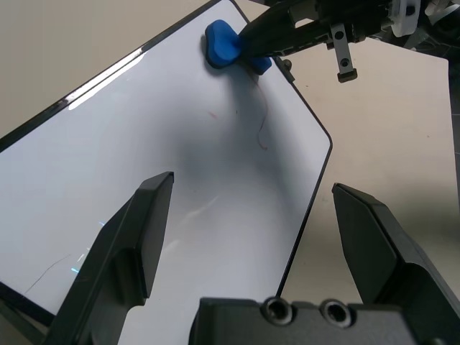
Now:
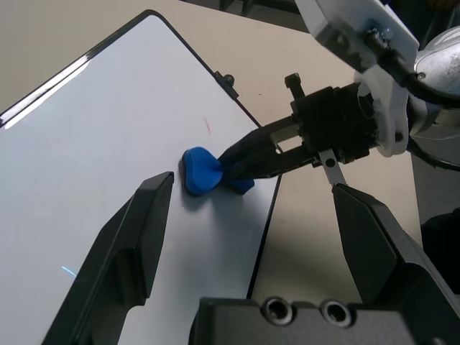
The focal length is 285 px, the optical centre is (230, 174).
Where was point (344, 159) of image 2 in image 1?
moved
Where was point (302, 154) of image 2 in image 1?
moved
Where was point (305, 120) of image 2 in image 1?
moved
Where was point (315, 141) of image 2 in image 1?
moved
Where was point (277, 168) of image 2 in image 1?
moved
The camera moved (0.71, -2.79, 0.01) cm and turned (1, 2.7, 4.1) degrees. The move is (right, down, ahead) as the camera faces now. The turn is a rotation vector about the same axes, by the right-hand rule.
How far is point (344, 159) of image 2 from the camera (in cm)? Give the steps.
Match in image 1: it moved, so can't triangulate
Depth by eye ≈ 21.9 cm
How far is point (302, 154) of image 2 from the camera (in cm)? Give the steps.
Match in image 1: it moved, so can't triangulate
Depth by eye ≈ 22.9 cm
